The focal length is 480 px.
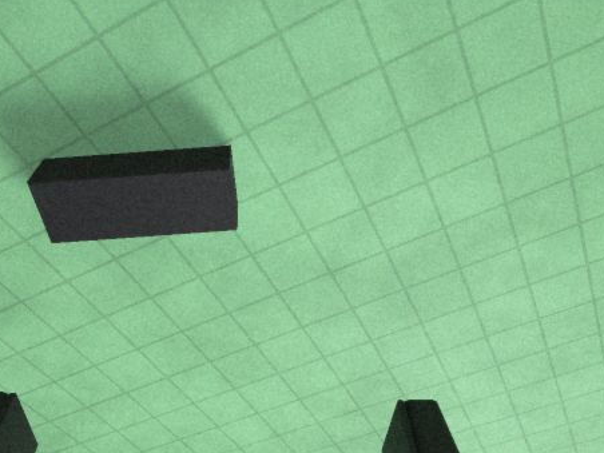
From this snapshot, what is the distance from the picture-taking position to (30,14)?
5.32 inches

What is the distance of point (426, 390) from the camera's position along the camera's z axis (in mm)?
267

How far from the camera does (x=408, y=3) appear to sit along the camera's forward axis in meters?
0.14

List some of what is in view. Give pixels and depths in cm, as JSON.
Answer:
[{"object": "block", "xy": [136, 194], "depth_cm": 15.7}]

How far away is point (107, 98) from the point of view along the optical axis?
0.15 m

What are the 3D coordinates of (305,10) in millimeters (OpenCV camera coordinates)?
(1, -66, 143)

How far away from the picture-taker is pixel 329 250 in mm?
202

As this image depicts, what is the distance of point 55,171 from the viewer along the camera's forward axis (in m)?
0.16

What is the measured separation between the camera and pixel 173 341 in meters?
0.23

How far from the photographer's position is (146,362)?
0.770ft

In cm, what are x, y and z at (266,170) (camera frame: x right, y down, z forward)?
(-1.3, -2.1, 17.6)
